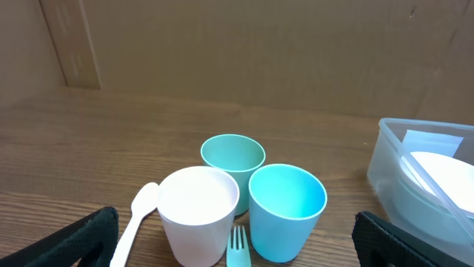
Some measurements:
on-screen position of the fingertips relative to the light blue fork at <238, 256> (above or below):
Above
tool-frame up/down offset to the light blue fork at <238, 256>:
Down 16 cm
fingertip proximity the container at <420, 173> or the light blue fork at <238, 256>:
The light blue fork
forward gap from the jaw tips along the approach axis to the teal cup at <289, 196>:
15 cm
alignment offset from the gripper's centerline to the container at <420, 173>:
Right 19 cm and down 7 cm
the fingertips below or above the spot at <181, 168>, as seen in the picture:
Below
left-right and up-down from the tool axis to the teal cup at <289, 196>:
Right 6 cm and down 11 cm
